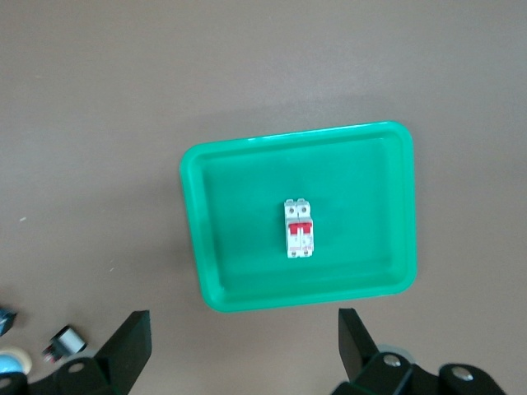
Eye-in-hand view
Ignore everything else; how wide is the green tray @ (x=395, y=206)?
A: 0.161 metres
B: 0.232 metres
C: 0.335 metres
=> C: 0.335 metres
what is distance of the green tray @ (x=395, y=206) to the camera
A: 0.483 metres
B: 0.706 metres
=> A: 0.483 metres
